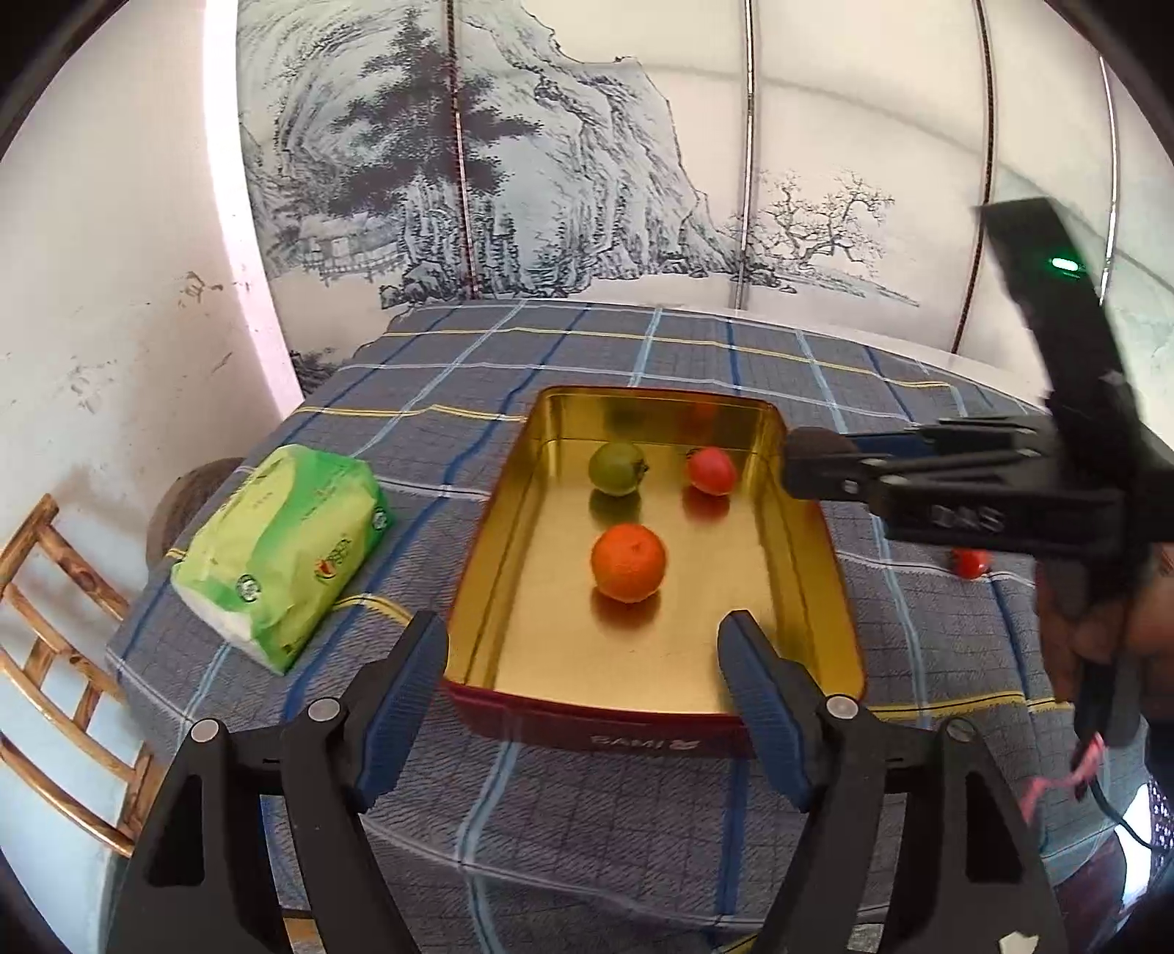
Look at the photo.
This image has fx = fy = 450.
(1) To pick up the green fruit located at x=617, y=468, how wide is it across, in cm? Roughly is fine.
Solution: Roughly 3cm.
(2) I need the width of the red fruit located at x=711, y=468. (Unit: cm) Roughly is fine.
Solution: Somewhere near 3cm.
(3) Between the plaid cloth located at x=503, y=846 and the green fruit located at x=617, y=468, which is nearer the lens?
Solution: The plaid cloth, by the look of it.
